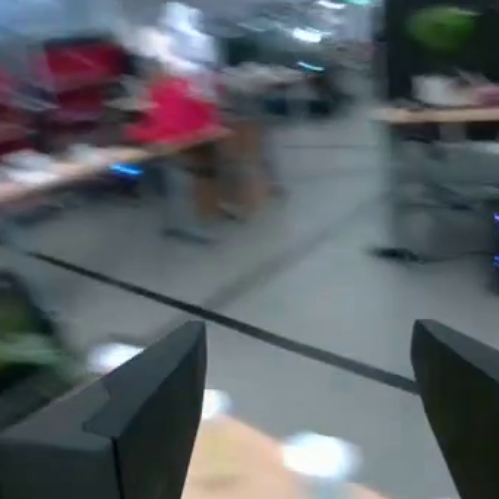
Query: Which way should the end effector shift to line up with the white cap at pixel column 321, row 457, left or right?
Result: right
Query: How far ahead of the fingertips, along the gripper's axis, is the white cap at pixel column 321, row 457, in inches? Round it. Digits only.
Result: 3
